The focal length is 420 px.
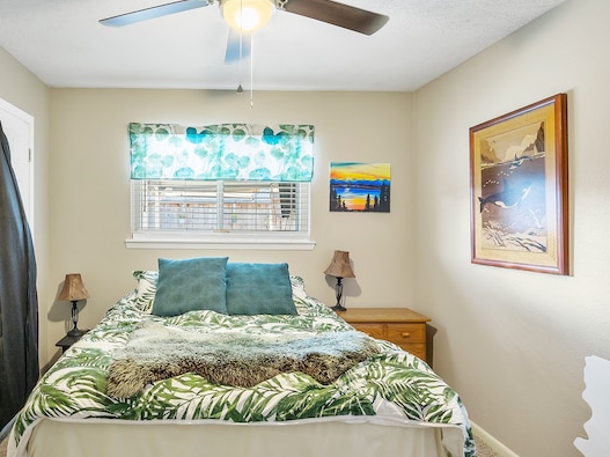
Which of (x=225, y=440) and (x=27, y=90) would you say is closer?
(x=225, y=440)

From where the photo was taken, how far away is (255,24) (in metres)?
1.81

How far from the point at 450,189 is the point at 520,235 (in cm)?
79

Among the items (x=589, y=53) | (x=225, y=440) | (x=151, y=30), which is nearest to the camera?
(x=225, y=440)

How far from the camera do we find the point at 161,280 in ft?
9.47

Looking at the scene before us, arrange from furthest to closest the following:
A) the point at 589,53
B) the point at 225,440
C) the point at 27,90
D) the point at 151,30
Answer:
the point at 27,90
the point at 151,30
the point at 589,53
the point at 225,440

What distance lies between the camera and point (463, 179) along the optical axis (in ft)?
9.91

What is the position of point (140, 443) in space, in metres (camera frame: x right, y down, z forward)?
(-0.62, 0.81, 1.55)

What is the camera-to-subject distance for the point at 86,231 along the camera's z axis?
3390 millimetres

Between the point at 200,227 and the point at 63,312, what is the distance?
4.36ft

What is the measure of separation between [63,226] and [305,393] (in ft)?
8.99

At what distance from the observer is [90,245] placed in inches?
133

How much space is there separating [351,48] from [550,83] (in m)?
1.17

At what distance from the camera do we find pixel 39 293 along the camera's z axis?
316 centimetres

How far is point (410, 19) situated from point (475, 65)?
0.77m

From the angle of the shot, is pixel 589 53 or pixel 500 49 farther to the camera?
pixel 500 49

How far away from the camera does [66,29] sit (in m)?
2.38

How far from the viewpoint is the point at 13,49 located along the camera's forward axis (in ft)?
8.59

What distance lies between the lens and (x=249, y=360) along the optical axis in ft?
5.76

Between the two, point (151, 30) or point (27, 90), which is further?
point (27, 90)

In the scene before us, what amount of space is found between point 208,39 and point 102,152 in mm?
1477

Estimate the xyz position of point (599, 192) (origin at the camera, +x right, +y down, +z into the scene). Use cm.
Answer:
(135, -16, 201)

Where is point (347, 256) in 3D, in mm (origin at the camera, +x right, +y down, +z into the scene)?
(352, 232, 3524)
